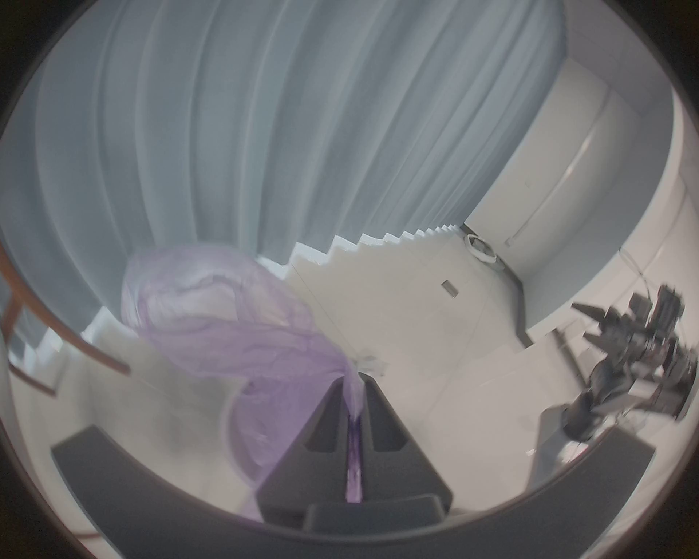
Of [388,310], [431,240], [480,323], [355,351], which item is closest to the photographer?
[355,351]

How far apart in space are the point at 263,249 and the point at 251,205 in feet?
0.68

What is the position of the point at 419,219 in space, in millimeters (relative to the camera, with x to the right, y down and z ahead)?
(472, -405, 1196)

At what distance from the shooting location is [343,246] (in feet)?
3.08

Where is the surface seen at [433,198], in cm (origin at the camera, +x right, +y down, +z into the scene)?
(53.5, -51.6, 108.9)

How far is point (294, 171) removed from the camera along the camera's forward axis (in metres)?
0.44

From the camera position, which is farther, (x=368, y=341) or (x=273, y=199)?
(x=368, y=341)

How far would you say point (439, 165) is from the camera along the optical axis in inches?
33.07

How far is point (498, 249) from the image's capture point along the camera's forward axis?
6.187 feet

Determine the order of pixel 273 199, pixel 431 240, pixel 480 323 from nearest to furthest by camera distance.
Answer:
pixel 273 199
pixel 480 323
pixel 431 240

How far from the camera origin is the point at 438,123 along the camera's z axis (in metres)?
0.59

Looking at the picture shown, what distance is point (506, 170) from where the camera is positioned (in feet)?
4.89

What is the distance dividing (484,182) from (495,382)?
5.672 ft

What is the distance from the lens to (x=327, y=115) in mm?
341

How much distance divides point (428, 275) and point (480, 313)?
457mm

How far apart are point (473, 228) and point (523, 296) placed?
0.97 metres

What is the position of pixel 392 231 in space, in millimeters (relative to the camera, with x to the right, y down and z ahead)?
(258, -292, 1103)

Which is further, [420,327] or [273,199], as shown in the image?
[420,327]

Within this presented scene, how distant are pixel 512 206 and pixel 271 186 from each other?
239.1 cm

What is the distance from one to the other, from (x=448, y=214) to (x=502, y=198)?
3.014 feet

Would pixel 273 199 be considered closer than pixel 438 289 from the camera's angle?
Yes

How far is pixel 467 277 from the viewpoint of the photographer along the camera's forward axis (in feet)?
4.28

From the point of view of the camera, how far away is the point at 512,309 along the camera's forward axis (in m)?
1.35
